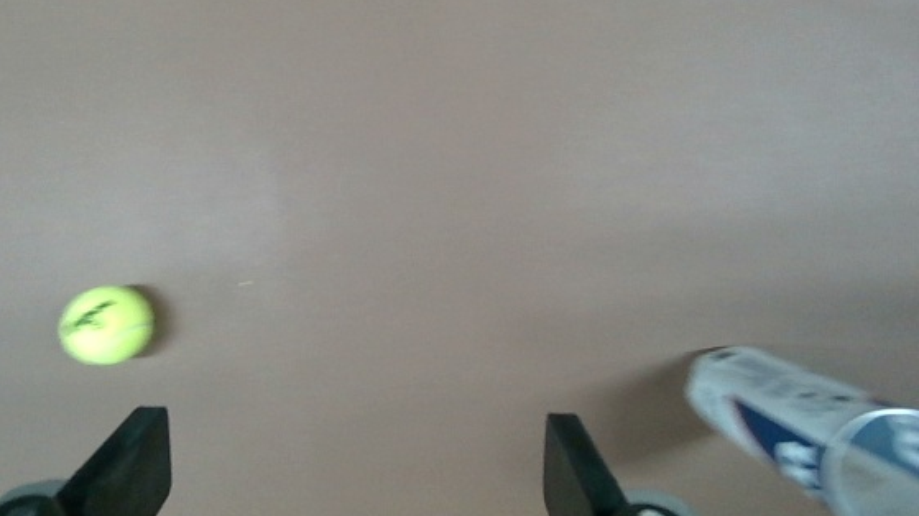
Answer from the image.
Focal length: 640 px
### How far in front of the tool tip does the can sit along the gripper's pointing direction, ignoring sideways offset?
7.7 inches

### Would you say the can is left or right of the gripper?
Right

